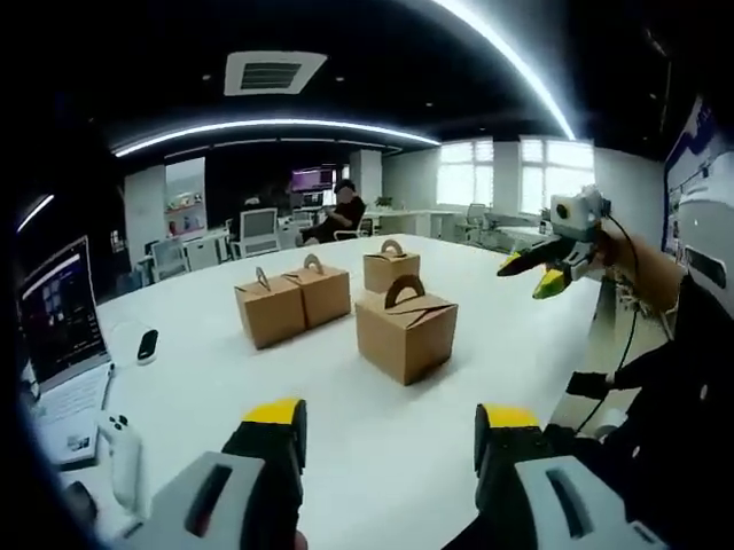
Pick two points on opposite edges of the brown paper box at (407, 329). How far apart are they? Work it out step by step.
Physical size ≈ 14.4 cm
Endpoints: (362, 298), (448, 358)
Size in pixels = √((448 − 362)² + (358 − 298)²) = 105 px
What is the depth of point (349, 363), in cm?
32.2
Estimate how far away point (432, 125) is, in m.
3.998
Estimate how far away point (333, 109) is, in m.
3.008
